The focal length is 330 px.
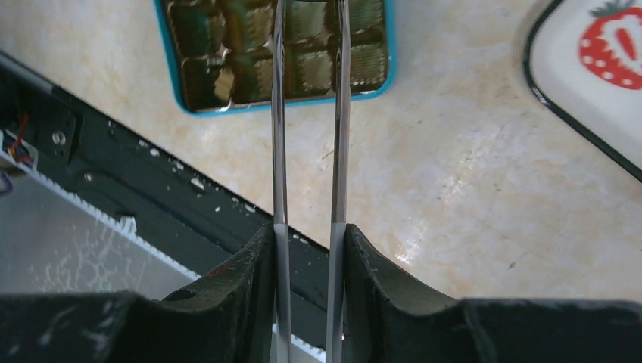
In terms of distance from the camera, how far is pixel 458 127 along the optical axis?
281 mm

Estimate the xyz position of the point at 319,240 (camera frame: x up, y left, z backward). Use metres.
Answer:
(-0.059, 0.002, -0.345)

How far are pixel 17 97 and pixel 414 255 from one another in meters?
0.48

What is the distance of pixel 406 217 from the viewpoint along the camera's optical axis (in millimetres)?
315

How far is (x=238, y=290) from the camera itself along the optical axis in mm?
74

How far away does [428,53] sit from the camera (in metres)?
0.27

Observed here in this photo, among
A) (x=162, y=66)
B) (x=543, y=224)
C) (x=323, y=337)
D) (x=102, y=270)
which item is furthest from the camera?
(x=102, y=270)

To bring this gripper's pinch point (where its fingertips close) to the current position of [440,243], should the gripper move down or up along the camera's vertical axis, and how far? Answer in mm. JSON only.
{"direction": "down", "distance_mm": 37}

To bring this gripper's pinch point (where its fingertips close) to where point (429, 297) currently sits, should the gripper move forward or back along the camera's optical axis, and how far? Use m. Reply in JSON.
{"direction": "back", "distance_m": 0.079}

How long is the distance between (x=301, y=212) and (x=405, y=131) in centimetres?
13.2

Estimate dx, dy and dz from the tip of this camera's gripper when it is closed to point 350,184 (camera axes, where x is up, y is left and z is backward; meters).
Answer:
(0.019, -0.032, -0.171)

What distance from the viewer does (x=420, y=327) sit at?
41 mm

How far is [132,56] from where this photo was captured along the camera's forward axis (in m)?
0.34

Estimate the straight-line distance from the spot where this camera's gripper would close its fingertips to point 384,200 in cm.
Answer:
17.9

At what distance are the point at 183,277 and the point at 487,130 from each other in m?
0.37

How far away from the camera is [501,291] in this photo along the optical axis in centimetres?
31.2

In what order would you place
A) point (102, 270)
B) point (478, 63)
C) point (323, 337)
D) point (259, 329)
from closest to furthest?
point (259, 329), point (478, 63), point (323, 337), point (102, 270)

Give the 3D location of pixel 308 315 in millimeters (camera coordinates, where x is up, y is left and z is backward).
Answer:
(-149, 15, -368)

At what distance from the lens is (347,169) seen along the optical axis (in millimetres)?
307

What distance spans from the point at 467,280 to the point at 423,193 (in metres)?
0.10

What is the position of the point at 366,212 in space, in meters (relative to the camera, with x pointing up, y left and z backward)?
(-0.029, -0.044, -0.324)

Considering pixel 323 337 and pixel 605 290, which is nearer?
pixel 605 290

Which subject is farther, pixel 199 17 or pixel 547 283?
pixel 547 283

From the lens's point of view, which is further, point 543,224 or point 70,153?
point 70,153

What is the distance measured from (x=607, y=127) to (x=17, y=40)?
59.2 centimetres

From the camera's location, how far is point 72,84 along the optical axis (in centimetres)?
36.9

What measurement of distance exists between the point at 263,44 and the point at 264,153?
104 mm
